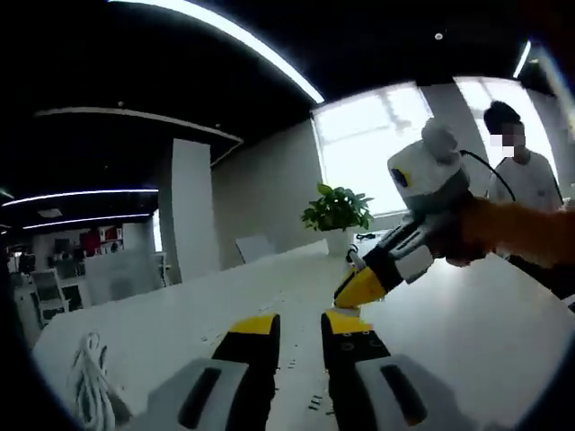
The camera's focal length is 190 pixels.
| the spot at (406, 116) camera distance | 189 centimetres |
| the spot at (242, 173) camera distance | 320 centimetres |
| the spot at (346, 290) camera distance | 16 centimetres |
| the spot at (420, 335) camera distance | 18 centimetres |
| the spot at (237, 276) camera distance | 78 centimetres |
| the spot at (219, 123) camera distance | 252 centimetres |
